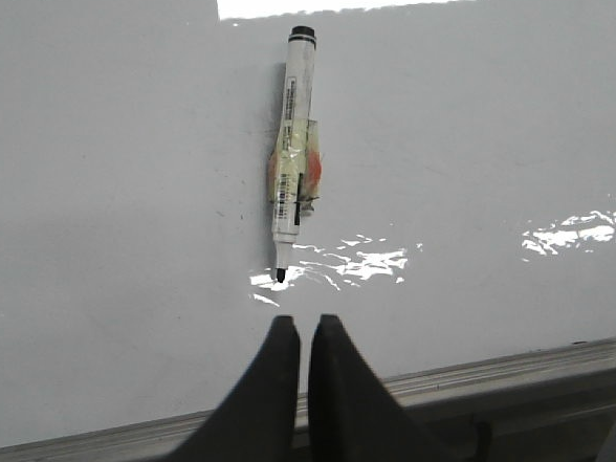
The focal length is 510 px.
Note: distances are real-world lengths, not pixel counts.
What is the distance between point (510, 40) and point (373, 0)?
0.089m

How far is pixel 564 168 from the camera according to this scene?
1.056ft

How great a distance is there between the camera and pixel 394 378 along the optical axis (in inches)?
11.87

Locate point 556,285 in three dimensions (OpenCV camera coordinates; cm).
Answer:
(15.2, 3.3, 32.1)

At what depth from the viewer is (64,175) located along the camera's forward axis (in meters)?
0.271

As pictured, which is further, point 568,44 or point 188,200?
point 568,44

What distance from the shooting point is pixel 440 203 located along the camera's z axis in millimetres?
307

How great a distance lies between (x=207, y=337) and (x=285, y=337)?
19.4 centimetres

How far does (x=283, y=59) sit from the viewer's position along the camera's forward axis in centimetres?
29.1

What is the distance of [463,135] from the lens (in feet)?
1.016

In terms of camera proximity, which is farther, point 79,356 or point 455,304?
point 455,304

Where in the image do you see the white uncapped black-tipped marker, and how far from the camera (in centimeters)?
(292, 154), 26.7 centimeters

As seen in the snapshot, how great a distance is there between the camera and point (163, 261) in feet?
0.918

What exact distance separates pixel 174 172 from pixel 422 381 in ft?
0.602

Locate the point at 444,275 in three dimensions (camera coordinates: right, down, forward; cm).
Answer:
(8.1, 2.6, 30.8)

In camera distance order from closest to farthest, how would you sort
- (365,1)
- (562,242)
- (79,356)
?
1. (79,356)
2. (365,1)
3. (562,242)

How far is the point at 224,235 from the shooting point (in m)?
0.285

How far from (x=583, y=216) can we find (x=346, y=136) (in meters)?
0.157
